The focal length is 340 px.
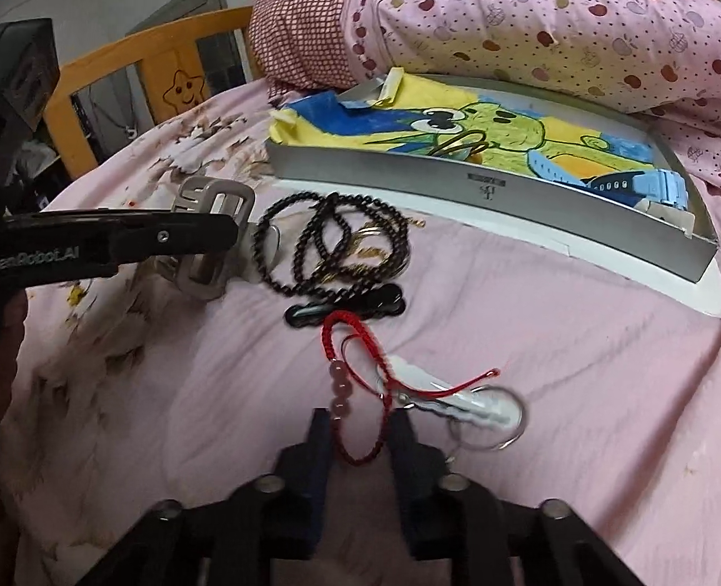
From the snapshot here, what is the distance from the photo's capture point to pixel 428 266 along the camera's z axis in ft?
0.56

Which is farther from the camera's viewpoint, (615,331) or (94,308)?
(94,308)

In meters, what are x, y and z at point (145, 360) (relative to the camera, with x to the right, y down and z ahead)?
(-0.110, 0.032, 0.147)

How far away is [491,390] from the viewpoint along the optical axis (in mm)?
119

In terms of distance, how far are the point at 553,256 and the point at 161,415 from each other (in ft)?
0.70

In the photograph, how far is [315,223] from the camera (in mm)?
204

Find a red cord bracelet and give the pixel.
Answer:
(335, 345)

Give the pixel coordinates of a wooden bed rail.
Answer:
(143, 61)

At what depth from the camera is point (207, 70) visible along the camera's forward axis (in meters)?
1.31

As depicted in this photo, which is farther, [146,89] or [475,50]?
[146,89]

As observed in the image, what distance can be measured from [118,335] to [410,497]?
7.22 inches

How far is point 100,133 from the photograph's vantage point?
1382 millimetres

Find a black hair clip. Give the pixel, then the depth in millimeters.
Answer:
(346, 306), 158 millimeters

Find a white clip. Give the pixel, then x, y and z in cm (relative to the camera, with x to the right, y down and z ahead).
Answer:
(476,406), at (4.3, 4.1, 11.5)

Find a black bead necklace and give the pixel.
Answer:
(332,245)

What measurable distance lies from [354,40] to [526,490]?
48.0cm

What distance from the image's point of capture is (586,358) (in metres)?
0.12

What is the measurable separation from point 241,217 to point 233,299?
0.04 m

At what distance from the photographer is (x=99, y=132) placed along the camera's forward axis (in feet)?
4.50

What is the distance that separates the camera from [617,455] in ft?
0.29

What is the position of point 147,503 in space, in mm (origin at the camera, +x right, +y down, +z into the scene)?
(-85, 80, 96)

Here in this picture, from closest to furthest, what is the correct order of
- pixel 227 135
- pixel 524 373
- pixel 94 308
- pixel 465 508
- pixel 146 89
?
1. pixel 465 508
2. pixel 524 373
3. pixel 94 308
4. pixel 227 135
5. pixel 146 89
